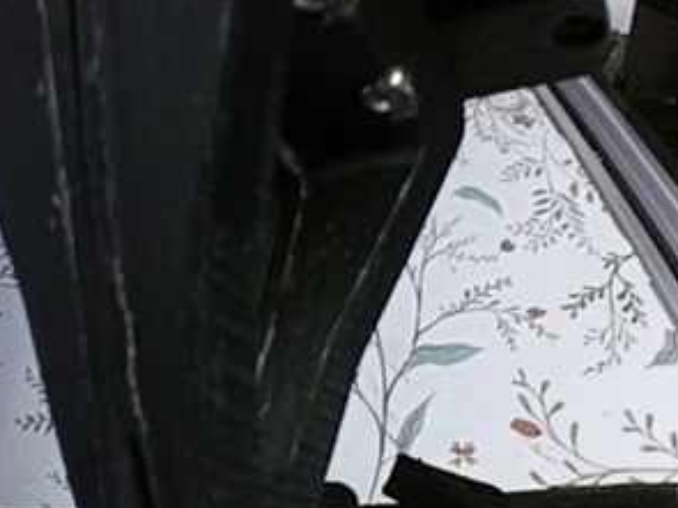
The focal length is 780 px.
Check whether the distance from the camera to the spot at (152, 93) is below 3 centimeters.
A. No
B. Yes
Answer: A.
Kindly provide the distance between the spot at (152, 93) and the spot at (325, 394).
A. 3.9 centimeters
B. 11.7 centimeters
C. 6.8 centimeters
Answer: A.
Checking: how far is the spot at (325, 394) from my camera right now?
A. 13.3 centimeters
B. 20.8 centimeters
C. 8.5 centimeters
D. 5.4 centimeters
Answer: C.
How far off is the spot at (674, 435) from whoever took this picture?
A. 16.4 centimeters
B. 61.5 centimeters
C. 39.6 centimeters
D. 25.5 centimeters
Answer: D.
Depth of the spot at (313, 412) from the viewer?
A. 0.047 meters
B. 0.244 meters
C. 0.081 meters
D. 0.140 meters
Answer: C.
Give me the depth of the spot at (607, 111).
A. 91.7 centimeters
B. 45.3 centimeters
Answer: B.
